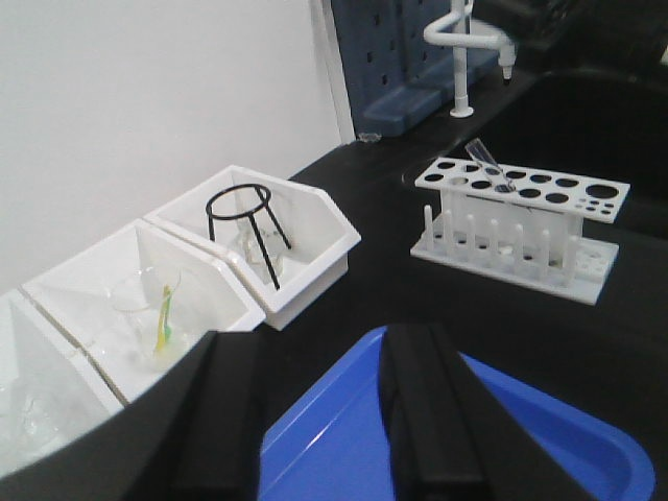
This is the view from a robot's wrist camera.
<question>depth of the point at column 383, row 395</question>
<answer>110 millimetres</answer>
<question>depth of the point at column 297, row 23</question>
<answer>857 millimetres</answer>
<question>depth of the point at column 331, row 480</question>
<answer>444 millimetres</answer>
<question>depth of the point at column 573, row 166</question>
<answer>1116 millimetres</answer>
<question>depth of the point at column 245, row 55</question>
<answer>801 millimetres</answer>
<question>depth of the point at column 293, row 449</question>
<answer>464 millimetres</answer>
